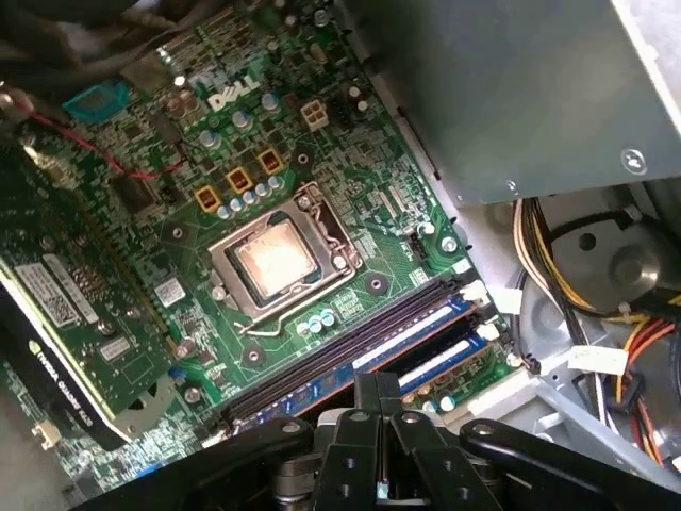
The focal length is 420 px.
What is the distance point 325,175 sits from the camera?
0.708ft

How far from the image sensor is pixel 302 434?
0.349ft

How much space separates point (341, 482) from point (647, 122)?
9.4cm

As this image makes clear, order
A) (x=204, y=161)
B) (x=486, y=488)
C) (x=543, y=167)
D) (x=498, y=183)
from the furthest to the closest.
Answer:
(x=204, y=161)
(x=498, y=183)
(x=543, y=167)
(x=486, y=488)

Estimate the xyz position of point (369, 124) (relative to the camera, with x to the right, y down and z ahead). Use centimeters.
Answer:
(1.5, -7.0, 21.5)

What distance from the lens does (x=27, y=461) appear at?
8.24 inches

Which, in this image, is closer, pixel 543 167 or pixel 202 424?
pixel 543 167

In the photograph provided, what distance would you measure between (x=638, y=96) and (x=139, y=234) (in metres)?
0.211

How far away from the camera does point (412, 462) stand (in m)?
0.094

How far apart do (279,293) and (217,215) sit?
51 mm

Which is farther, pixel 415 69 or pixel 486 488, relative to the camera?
pixel 415 69

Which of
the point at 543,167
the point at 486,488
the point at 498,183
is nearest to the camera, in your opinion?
the point at 486,488

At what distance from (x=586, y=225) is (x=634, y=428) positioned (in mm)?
118

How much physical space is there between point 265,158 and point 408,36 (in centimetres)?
8.6

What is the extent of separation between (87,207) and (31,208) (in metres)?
0.042

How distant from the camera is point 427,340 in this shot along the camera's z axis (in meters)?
0.204

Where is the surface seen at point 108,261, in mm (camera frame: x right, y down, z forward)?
(-112, 1, 200)

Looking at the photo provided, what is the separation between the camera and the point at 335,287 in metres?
0.220

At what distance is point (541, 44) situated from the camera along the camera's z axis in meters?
0.099

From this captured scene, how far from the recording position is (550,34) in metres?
0.094

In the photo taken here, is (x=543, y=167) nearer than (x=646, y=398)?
Yes

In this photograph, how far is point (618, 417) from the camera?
234 millimetres

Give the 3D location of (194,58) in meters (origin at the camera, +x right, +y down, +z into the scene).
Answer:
(-0.074, -0.102, 0.210)
